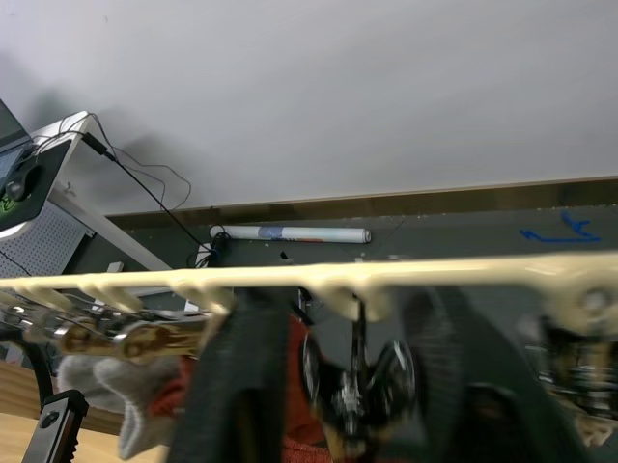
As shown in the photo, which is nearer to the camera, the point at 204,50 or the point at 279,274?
the point at 279,274

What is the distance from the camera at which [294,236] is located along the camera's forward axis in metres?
1.243

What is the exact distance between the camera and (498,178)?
3.245ft

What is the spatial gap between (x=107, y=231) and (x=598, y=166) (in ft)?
4.198

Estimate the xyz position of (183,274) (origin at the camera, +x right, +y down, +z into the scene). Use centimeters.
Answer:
(-3.1, 1.1, 9.2)

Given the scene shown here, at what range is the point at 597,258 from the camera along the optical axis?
71 mm

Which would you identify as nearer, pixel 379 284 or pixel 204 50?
pixel 379 284

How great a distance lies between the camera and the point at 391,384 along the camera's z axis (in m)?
0.079

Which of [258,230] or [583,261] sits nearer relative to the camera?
[583,261]

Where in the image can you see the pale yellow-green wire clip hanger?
[319, 278]

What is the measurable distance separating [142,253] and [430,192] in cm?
88.4

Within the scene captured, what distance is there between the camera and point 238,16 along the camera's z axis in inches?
31.58

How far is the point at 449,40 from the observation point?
0.733 metres

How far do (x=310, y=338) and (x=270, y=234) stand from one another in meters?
1.223

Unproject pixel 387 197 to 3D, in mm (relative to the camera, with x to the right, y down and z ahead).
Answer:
(231, -96, 1129)

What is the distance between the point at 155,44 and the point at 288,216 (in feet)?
2.187

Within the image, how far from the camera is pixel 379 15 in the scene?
0.730 m

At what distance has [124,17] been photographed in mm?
862
